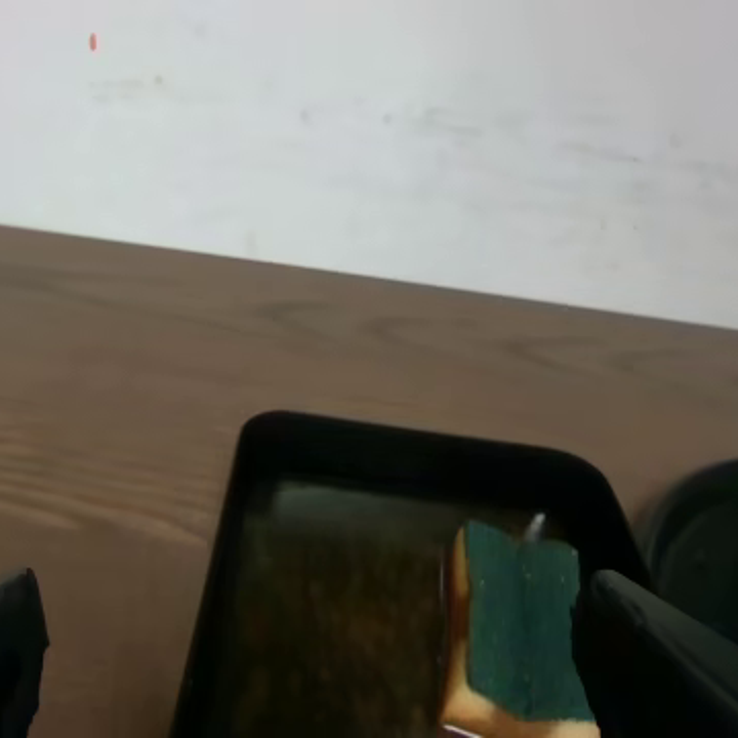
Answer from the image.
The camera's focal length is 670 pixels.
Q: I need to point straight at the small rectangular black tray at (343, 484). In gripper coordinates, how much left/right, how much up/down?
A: The sideways and vertical offset from the gripper's axis to the small rectangular black tray at (343, 484) is 1.8 centimeters to the right and 14.1 centimeters down.
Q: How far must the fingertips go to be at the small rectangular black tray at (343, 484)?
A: The fingertips are 26.6 centimeters from the small rectangular black tray at (343, 484).
